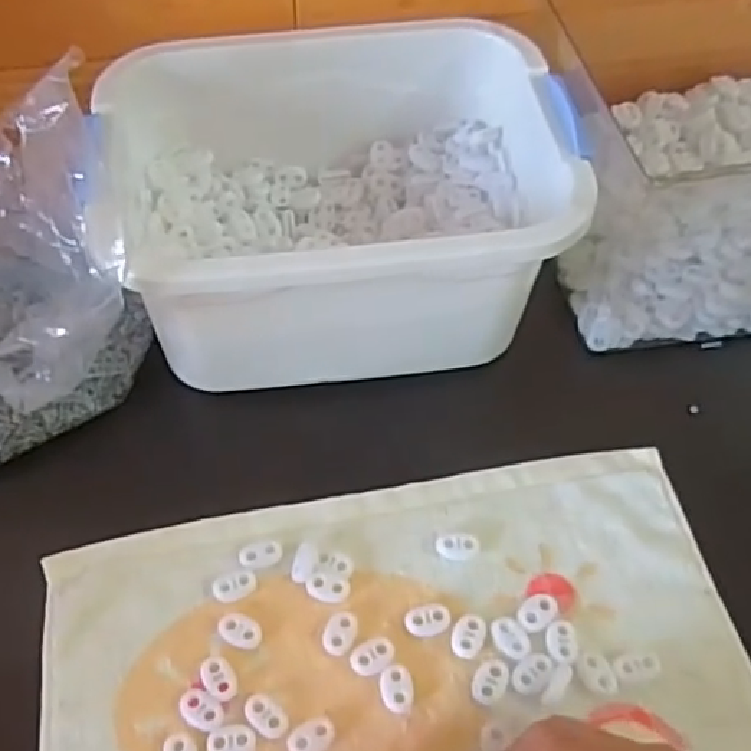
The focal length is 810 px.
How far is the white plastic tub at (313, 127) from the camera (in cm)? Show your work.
Edge pixels: (110, 204), (596, 204)
Real span ≈ 28.2 cm
Span in pixels = 596 - 110 = 486 px
Depth = focal length × real span / span in pixels = 810 × 28.2 / 486 = 47.0 cm
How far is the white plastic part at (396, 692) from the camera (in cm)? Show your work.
Edge pixels: (393, 663), (401, 715)
Real span ≈ 2.5 cm
Span in pixels = √((401 - 393)² + (715 - 663)²) = 53 px
Depth = focal length × real span / span in pixels = 810 × 2.5 / 53 = 38.2 cm
